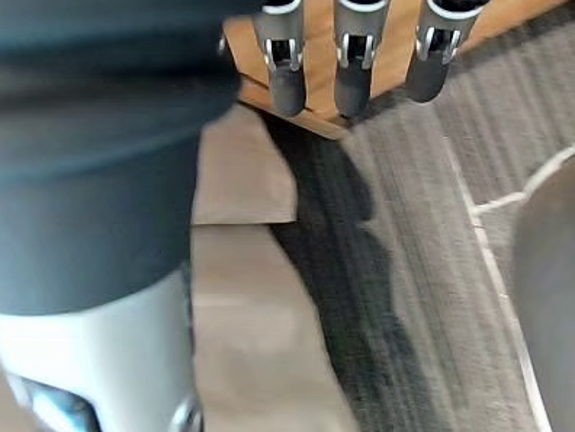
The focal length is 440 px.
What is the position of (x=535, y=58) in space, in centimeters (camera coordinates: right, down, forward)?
(30.4, -19.3, 51.6)

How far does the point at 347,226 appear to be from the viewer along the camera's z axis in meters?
0.640

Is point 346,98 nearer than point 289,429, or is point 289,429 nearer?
point 346,98

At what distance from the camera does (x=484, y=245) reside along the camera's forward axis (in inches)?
21.21

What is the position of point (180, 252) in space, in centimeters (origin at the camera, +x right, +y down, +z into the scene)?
(-1.6, 0.6, 6.9)

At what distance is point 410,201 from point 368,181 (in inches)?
2.74

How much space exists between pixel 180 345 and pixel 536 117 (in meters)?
0.563

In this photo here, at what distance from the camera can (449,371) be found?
0.553 m

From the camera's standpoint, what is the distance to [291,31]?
14.0 centimetres

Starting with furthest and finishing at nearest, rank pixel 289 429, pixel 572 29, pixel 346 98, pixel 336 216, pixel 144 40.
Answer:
pixel 336 216 → pixel 572 29 → pixel 289 429 → pixel 346 98 → pixel 144 40

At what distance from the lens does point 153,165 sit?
0.192 ft

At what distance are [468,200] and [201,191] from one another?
357 millimetres

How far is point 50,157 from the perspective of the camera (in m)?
0.050

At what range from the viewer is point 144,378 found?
0.065 meters

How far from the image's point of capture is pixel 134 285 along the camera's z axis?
63mm

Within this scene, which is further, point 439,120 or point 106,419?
point 439,120

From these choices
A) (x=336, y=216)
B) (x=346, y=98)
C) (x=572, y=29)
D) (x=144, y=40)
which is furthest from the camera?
(x=336, y=216)

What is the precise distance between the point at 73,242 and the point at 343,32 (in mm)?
118

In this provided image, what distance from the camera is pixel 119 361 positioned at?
63 mm

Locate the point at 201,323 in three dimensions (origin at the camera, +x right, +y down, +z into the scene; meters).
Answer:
(-0.059, 0.075, 0.310)

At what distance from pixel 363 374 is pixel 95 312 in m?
0.608

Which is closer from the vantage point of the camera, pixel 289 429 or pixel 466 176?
pixel 289 429

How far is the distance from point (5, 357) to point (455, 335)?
56.6cm
